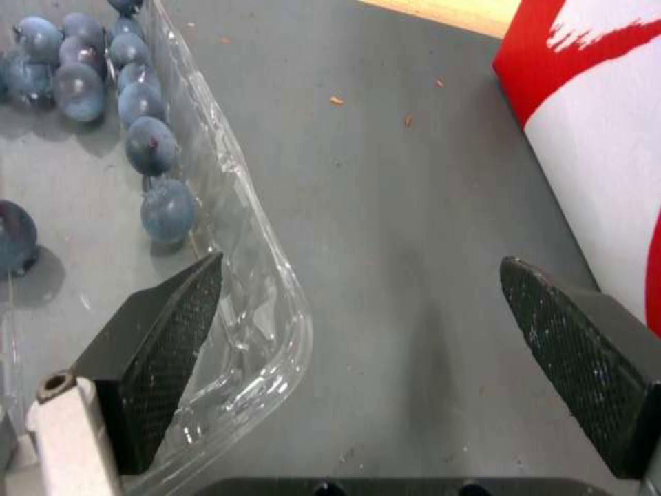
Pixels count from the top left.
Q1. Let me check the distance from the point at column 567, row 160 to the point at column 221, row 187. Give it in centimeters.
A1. It's about 19.0 cm.

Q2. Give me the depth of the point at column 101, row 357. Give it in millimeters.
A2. About 71 mm from the camera.

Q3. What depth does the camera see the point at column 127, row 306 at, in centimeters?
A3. I'd estimate 8.6 cm.

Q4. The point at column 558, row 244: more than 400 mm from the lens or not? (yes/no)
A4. no

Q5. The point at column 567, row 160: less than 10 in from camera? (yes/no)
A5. yes

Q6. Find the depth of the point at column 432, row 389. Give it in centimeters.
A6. That's 13.1 cm.

